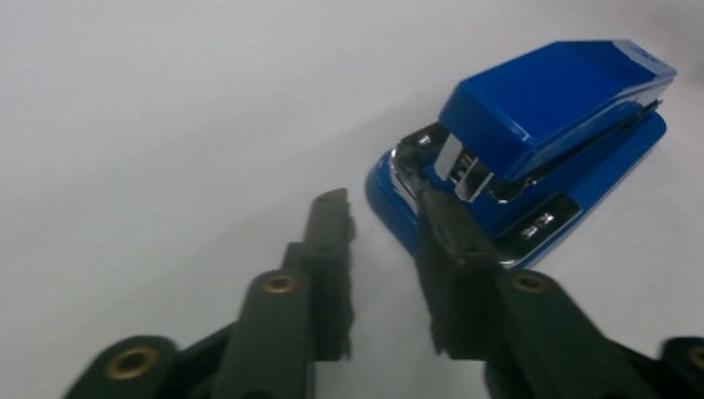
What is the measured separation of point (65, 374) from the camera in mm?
90

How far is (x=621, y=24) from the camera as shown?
0.238 meters

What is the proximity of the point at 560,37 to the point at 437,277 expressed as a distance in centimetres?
19.7

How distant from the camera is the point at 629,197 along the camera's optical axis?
0.514ft

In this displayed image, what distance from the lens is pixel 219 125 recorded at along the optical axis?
0.454 ft

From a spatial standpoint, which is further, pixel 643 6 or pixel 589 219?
pixel 643 6

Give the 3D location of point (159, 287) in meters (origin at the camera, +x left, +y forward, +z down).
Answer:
(0.052, 0.105, 0.024)

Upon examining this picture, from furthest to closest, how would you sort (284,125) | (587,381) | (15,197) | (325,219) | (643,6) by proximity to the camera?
(643,6) → (284,125) → (15,197) → (325,219) → (587,381)

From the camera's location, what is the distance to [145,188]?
0.393 ft

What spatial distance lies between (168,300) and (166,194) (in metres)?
0.034

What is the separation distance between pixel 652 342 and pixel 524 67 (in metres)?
0.096

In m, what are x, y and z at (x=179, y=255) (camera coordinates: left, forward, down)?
(0.049, 0.110, 0.016)

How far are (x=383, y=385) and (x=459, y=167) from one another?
5.9 centimetres

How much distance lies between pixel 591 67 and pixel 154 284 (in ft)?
0.422

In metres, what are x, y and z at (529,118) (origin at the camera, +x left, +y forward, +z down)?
(-0.040, 0.089, -0.018)

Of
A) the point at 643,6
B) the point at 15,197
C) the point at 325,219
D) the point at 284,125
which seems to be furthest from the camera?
the point at 643,6

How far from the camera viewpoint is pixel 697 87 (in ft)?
0.696

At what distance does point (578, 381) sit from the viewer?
0.159 feet

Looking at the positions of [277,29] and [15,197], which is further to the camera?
[277,29]

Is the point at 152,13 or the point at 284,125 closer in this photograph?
the point at 284,125

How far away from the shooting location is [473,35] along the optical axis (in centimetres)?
20.1

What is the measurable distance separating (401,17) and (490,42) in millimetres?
47

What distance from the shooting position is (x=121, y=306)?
0.100 meters
